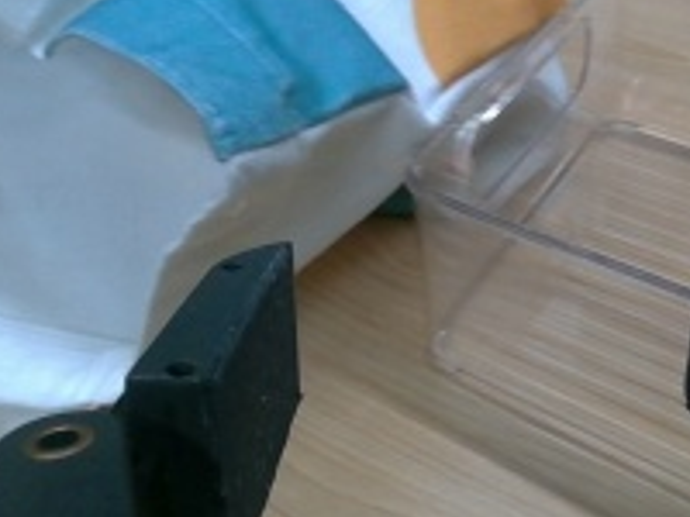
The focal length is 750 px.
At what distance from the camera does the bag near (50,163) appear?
The depth at the bag near (50,163) is 306 millimetres.

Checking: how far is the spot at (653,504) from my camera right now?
Judging by eye, the spot at (653,504) is 200 millimetres from the camera.

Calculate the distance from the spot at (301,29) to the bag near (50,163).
The straight-line distance between the spot at (301,29) and the bag near (50,163) is 165 millimetres.

